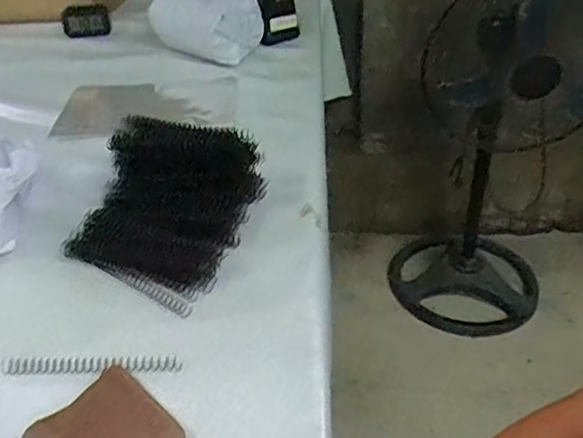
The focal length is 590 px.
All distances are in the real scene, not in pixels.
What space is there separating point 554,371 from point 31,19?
1556 mm

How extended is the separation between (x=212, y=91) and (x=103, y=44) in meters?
0.289

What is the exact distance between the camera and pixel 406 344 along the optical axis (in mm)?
1641

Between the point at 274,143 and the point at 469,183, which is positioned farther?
the point at 469,183

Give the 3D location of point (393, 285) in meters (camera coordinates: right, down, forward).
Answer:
(0.307, 0.202, 1.791)

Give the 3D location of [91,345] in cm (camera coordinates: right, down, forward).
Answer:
(-17.4, 11.0, 51.2)

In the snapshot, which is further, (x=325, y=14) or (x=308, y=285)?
(x=325, y=14)

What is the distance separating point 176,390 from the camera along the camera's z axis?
476 millimetres

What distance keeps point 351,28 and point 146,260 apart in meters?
1.256

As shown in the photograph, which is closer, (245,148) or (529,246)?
(245,148)

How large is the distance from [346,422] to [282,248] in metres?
0.993

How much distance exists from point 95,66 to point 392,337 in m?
1.042

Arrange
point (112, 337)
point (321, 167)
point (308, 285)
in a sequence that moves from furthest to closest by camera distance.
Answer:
point (321, 167) → point (308, 285) → point (112, 337)

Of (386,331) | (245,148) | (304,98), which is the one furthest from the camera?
(386,331)

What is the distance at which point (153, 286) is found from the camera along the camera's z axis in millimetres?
567

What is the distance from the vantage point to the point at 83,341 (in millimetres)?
515

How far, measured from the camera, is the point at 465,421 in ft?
5.008

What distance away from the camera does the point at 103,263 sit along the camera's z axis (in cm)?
60.0

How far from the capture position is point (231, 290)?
57.0 centimetres

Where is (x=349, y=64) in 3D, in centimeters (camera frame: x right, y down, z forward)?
(17.4, -46.5, 176.9)

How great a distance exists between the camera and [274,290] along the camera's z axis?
0.573 m

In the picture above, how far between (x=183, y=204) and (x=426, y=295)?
4.260ft

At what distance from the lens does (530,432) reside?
0.336m
